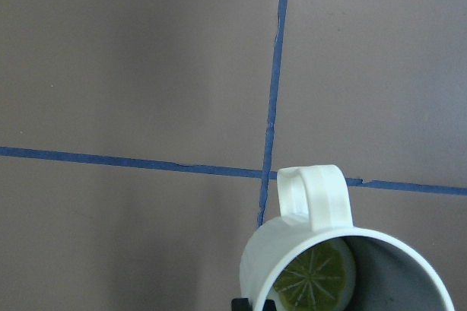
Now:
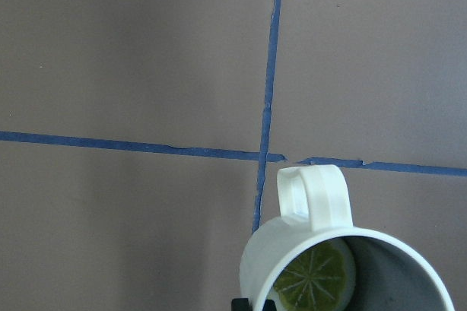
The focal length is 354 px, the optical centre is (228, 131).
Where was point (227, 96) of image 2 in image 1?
[231, 116]
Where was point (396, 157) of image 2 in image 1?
[395, 176]
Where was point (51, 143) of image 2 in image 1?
[60, 159]
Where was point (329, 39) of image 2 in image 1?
[331, 62]
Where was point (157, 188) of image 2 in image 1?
[163, 204]
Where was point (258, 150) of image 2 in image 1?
[261, 168]
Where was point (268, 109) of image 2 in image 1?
[271, 128]
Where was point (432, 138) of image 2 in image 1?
[430, 158]
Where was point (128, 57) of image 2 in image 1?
[136, 77]
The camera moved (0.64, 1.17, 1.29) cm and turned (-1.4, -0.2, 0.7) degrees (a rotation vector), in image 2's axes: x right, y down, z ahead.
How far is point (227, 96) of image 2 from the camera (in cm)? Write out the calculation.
Match in image 1: (231, 116)
Lens distortion: small
Corrected for the turn = (231, 116) rotated by (1.4, 0.2, -0.7) degrees = (232, 107)
Parallax in y = 107 - 96 = 11 px
Pixels from centre = 107 - 131 = -24 px
Depth = (focal length * move down - pixels from centre * move ahead) / parallax = (354 * 1.17 - (-24) * 1.29) / 11 = (414.18 - (-30.96)) / 11 = 445.14 / 11 = 40.5 cm
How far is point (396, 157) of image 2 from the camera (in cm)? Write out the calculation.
Match in image 1: (395, 176)
Lens distortion: small
Corrected for the turn = (395, 176) rotated by (1.4, 0.2, -0.7) degrees = (397, 165)
Parallax in y = 165 - 157 = 8 px, too small to triangulate
Depth: about 43.5 cm
